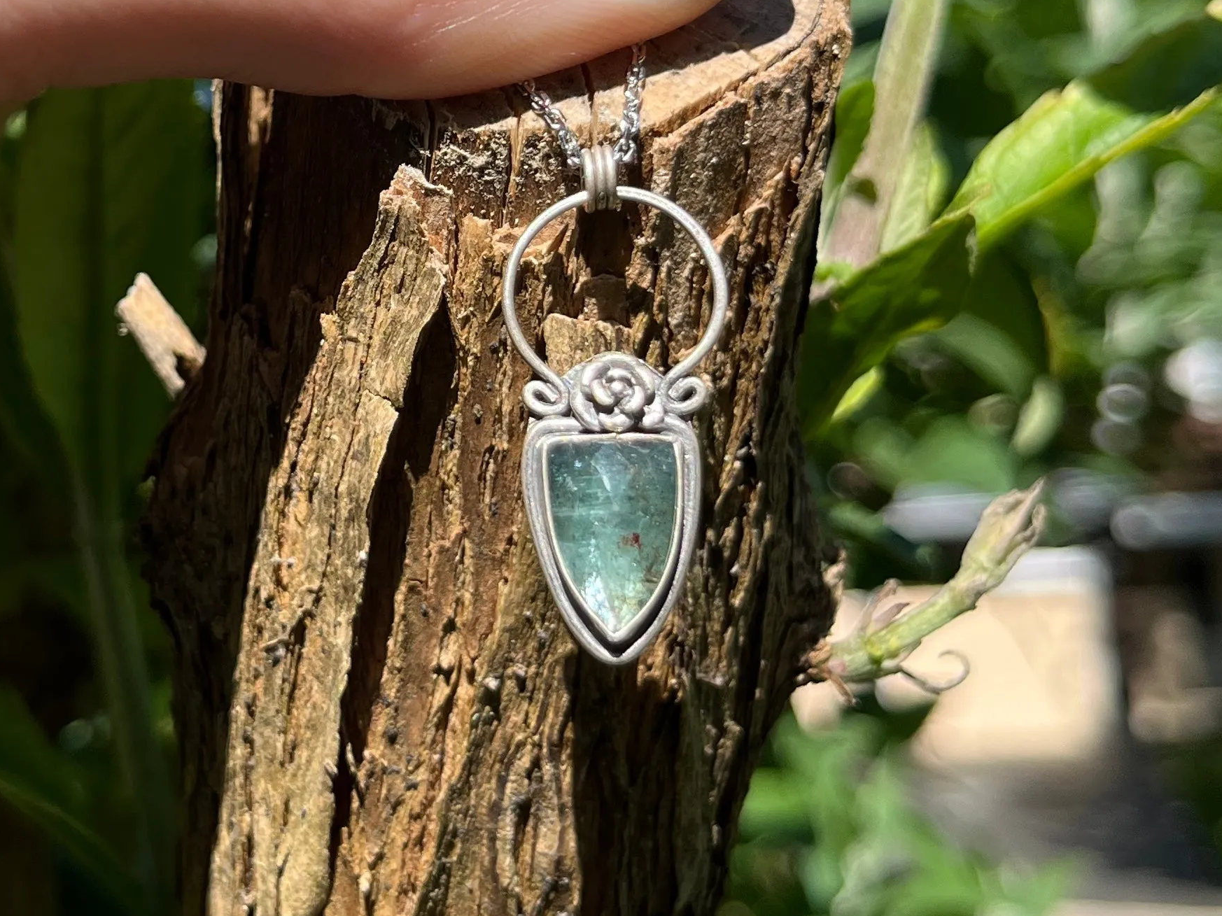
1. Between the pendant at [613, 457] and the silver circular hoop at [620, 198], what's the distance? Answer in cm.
About 1.7 cm
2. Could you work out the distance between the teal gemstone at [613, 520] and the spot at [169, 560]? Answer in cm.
About 4.4 cm
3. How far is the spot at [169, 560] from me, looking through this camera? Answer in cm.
About 17.6 cm
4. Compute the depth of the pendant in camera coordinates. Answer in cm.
About 14.9 cm
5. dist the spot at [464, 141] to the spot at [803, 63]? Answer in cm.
About 2.4 cm
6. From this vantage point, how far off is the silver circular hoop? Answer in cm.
About 14.9 cm
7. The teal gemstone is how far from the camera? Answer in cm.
About 14.9 cm
